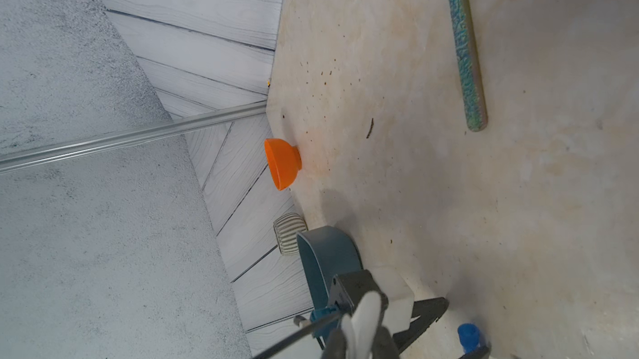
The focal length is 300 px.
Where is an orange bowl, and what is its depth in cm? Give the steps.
Location: (282, 154)
Opposite edges: (278, 138), (290, 184)
Size in the image = sqrt((290 - 278)**2 + (184 - 138)**2) = 48 px
True size ~ 9.3 cm
Depth = focal length * true size / size in the image = 300 * 9.3 / 48 = 58.1 cm
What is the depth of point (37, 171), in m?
0.677
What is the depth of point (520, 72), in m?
0.159
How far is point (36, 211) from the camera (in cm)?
66.3
